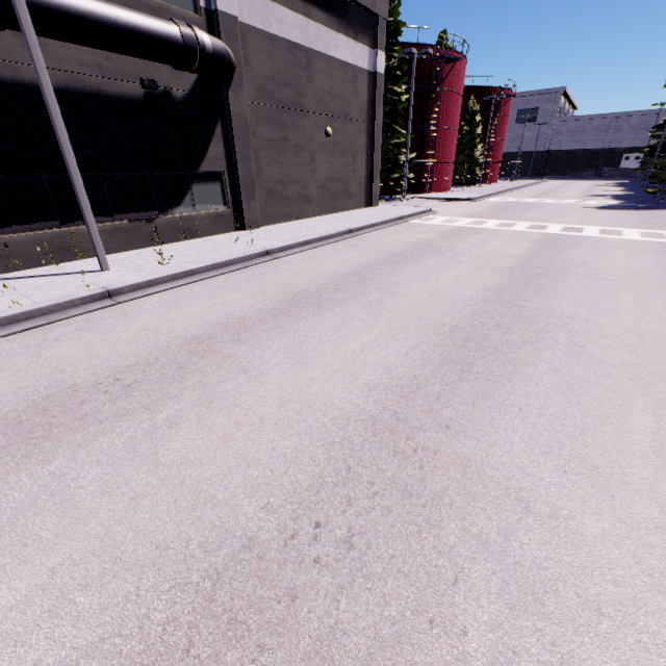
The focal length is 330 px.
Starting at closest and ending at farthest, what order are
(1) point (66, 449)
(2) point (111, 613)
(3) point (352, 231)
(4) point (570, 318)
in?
1. (2) point (111, 613)
2. (1) point (66, 449)
3. (4) point (570, 318)
4. (3) point (352, 231)

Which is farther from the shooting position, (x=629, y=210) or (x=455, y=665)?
(x=629, y=210)

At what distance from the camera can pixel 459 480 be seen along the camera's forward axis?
3.21 m

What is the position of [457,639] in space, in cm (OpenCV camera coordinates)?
(79, 196, 213)

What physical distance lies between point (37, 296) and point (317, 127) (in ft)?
49.0

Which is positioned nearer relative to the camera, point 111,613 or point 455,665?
point 455,665

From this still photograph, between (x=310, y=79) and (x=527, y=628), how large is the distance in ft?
65.1

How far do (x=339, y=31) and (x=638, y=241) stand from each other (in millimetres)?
16697

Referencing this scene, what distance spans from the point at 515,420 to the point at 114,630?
13.4 ft

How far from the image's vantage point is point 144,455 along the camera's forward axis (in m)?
3.55

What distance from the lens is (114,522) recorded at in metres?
2.88

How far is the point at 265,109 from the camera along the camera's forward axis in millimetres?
14422

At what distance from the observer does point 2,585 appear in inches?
96.6

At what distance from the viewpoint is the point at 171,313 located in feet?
23.2

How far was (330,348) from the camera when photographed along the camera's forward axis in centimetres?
561

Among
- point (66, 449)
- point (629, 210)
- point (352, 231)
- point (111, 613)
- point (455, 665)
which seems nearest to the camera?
point (455, 665)

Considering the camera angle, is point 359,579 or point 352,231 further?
point 352,231

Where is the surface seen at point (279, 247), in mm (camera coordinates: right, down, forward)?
(-1886, -3021, 11719)

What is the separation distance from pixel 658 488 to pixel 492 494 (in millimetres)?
1548

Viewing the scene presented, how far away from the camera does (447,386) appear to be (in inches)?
180

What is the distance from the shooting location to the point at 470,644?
6.90 ft

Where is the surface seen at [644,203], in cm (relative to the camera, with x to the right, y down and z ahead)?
(2214, -920, 2366)

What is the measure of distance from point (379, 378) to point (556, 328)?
12.4 feet
